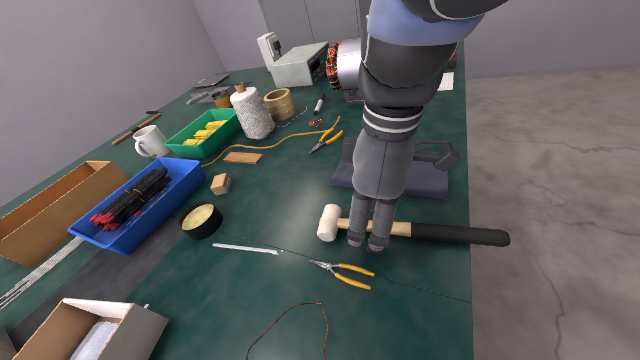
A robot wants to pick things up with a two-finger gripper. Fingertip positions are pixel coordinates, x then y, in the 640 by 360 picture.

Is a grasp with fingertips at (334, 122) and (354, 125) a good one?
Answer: No

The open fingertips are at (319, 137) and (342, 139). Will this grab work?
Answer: Yes

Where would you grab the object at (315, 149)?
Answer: [[320, 134], [339, 143]]

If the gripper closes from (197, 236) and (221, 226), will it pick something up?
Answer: No

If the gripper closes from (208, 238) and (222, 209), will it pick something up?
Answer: Yes

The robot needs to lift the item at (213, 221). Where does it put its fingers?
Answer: [[190, 242], [225, 214]]

